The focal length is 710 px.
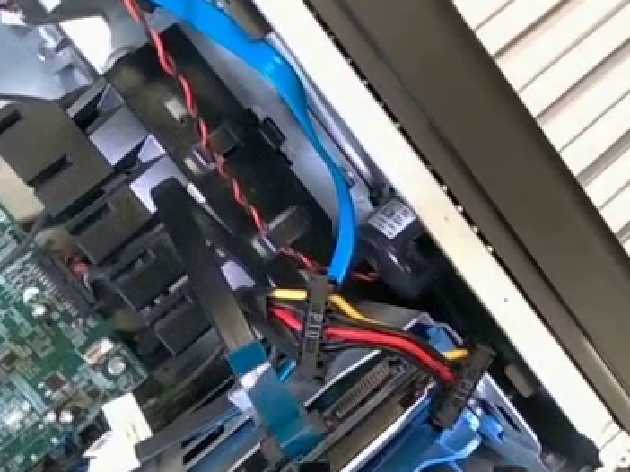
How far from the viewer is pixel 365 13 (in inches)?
7.25

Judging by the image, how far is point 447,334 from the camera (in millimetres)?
203

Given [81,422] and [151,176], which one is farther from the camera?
[81,422]

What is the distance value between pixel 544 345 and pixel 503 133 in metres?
0.059

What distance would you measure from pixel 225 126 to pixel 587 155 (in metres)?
0.234

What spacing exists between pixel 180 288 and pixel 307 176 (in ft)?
0.193

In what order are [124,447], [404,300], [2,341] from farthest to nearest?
[2,341] > [124,447] > [404,300]

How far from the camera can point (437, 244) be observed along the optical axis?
200 mm

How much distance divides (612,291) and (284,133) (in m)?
0.118

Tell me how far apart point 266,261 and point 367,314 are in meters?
0.039

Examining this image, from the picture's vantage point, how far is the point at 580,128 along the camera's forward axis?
388 mm

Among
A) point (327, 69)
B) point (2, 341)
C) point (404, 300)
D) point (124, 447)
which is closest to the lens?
point (327, 69)

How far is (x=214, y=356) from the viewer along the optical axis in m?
0.279

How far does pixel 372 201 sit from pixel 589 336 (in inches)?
3.47

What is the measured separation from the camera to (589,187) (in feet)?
1.270

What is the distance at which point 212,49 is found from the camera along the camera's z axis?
0.244 metres

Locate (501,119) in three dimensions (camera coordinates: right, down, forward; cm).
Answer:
(5.0, -3.1, 19.1)

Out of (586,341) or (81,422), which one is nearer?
(586,341)

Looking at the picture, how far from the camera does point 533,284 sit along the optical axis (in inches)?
7.54

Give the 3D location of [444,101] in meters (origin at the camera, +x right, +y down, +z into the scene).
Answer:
(0.034, -0.035, 0.187)

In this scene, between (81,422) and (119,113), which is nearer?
(119,113)

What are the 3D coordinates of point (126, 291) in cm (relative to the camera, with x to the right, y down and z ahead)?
(-6.4, 1.9, 24.4)

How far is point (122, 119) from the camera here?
24.0cm
